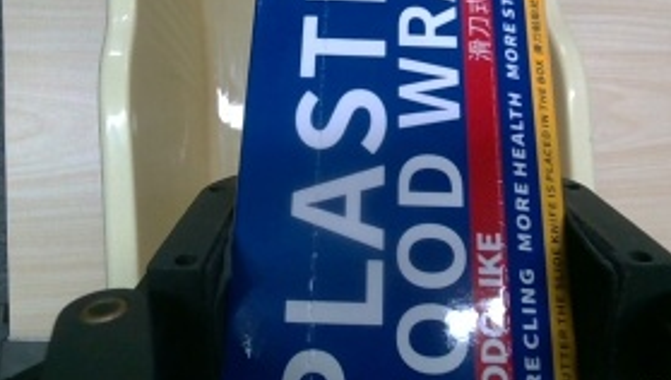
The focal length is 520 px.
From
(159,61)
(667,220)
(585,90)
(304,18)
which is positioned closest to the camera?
(304,18)

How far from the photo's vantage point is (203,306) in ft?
0.248

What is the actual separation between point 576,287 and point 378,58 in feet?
0.174

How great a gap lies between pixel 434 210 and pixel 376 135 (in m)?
0.017

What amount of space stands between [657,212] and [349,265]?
13.96 inches

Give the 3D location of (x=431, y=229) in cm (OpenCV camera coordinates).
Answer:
(1.6, 0.7, 8.8)

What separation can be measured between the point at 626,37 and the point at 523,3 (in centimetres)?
30.8

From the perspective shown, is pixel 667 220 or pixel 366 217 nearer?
pixel 366 217

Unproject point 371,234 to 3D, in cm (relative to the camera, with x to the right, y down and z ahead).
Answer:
(0.6, 0.7, 8.8)

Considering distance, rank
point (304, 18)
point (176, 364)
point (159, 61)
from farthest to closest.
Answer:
point (159, 61) → point (304, 18) → point (176, 364)

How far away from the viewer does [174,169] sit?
0.224 meters

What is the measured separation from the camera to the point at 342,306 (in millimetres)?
84

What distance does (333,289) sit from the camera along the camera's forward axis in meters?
0.085

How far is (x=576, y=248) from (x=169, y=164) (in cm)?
17.3

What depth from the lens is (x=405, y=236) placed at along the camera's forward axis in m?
0.087

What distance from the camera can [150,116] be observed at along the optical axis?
191 mm

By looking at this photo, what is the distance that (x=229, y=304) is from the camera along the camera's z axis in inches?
3.32

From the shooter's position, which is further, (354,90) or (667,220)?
(667,220)

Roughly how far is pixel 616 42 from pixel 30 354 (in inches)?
16.89

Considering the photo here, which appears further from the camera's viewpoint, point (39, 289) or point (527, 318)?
point (39, 289)

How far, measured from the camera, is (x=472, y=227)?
88 millimetres

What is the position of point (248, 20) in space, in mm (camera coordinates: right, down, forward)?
(-54, -105, 321)

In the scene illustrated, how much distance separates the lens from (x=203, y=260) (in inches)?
2.99
